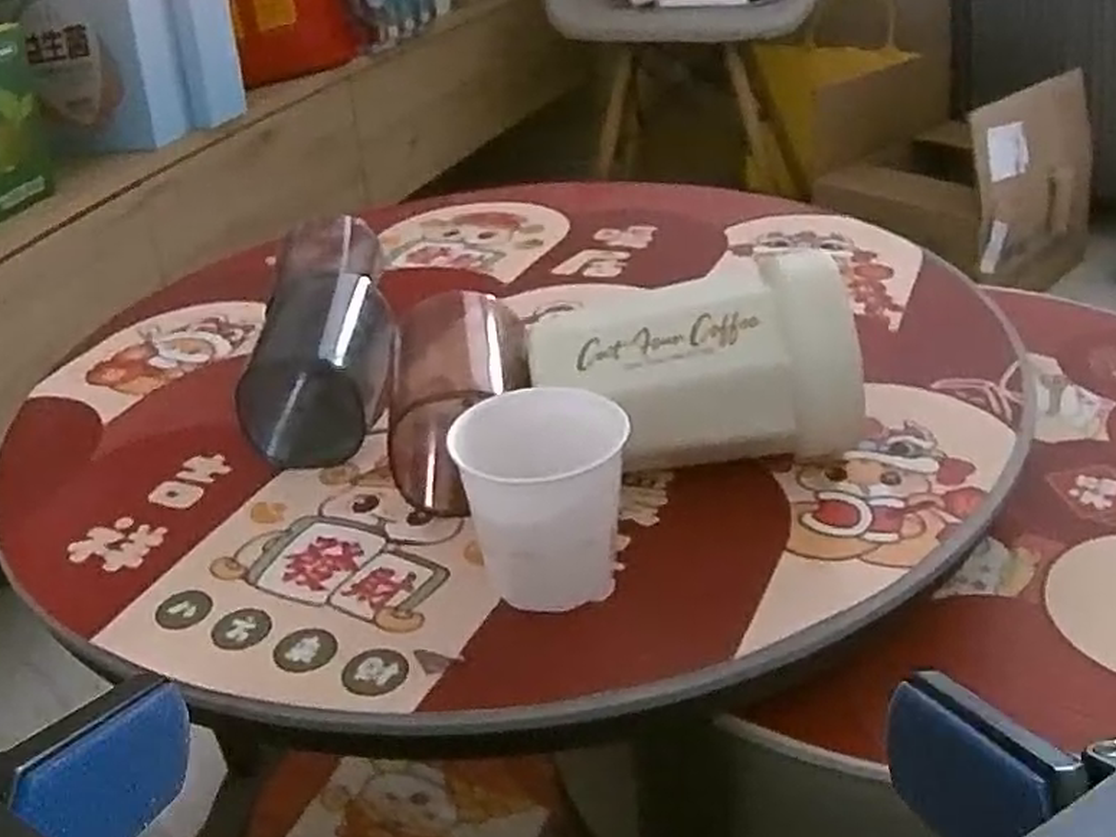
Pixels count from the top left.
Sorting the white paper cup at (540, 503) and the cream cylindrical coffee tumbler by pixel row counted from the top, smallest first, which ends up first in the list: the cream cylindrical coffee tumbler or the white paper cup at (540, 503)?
The cream cylindrical coffee tumbler
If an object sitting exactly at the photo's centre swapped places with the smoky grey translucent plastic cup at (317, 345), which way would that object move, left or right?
Left
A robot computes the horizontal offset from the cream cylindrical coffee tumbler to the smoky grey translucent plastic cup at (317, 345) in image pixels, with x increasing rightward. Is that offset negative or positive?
Negative
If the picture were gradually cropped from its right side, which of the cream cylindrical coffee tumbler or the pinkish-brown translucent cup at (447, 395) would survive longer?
The pinkish-brown translucent cup
